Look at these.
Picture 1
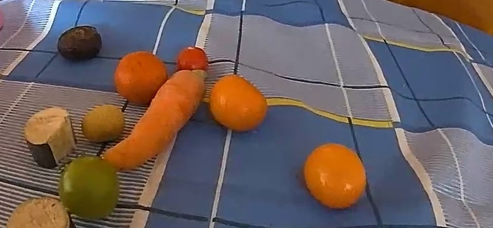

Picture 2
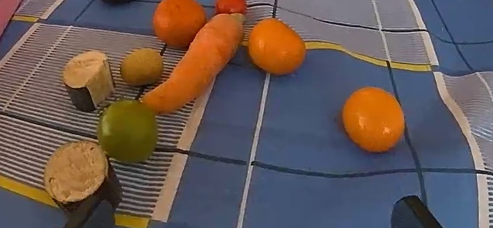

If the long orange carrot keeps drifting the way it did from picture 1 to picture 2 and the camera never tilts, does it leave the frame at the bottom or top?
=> Top
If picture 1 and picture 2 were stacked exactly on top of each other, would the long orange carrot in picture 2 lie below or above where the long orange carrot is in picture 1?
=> Above
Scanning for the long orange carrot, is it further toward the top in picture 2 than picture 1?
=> Yes
